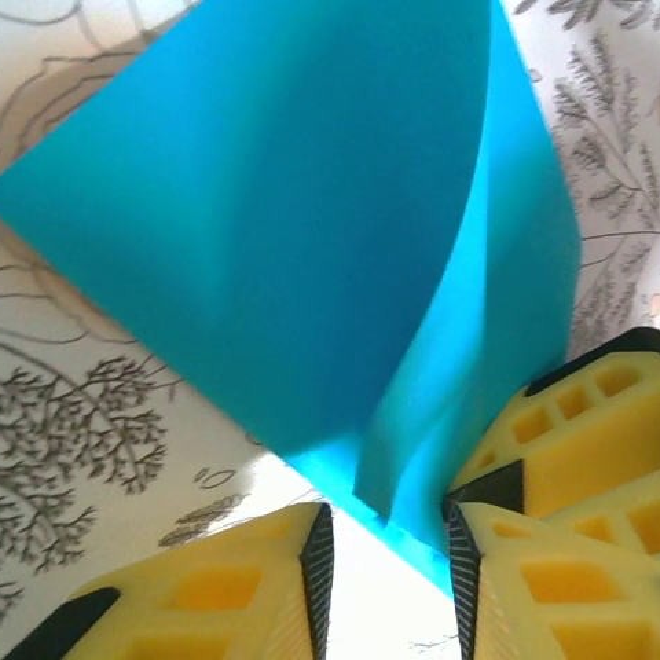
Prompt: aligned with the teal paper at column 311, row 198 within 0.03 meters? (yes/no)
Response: No

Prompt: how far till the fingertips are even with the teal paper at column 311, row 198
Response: Roughly 1.0 inches ahead of the tips.

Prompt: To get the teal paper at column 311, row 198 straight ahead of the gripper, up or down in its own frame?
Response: It's up in the gripper's frame.

